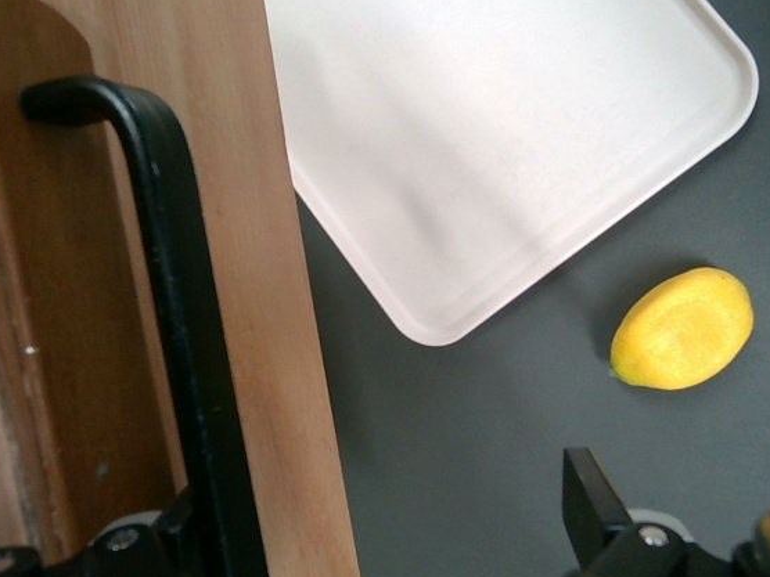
1. Say how far the tool tip is from the thin dark bar handle seen at (x=82, y=100). Measure in mm. A rough figure will do. Answer in JSON.
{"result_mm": 119}
2. Compute the distance along the gripper's forward axis from the finger tips to the yellow lemon seen at (x=687, y=328). Measure in mm. A rough figure will do. Answer in JSON.
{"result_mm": 138}
3. In the wrist view, how should the gripper be shifted to sit in line with the yellow lemon seen at (x=687, y=328)? Measure in mm. A rough figure will do. Answer in JSON. Use signs: + is right and down.
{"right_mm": 148, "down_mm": -6}
